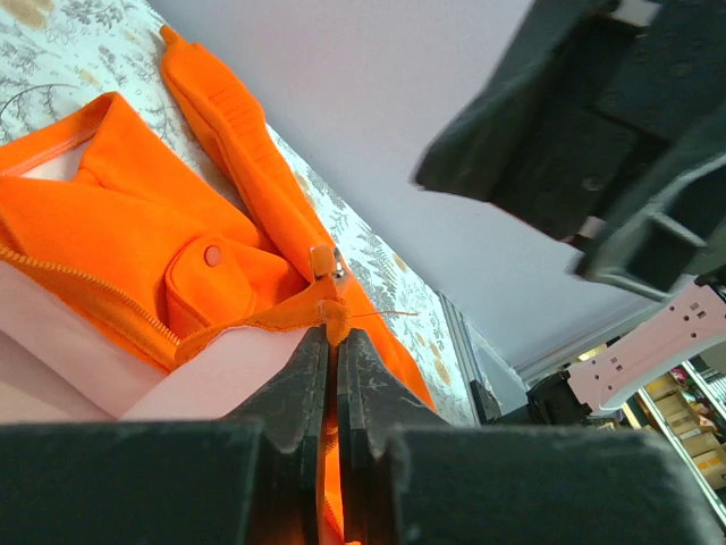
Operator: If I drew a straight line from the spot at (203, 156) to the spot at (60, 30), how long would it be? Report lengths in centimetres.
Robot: About 15.7 centimetres.
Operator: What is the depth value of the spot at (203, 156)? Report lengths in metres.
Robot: Somewhere near 0.487 metres.
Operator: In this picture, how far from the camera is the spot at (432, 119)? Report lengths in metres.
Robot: It's 0.736 metres away.
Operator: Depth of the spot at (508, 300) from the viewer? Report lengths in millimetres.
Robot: 950 millimetres, roughly.
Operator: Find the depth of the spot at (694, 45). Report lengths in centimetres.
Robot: Roughly 17.7 centimetres from the viewpoint.
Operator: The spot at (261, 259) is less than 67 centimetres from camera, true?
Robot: Yep
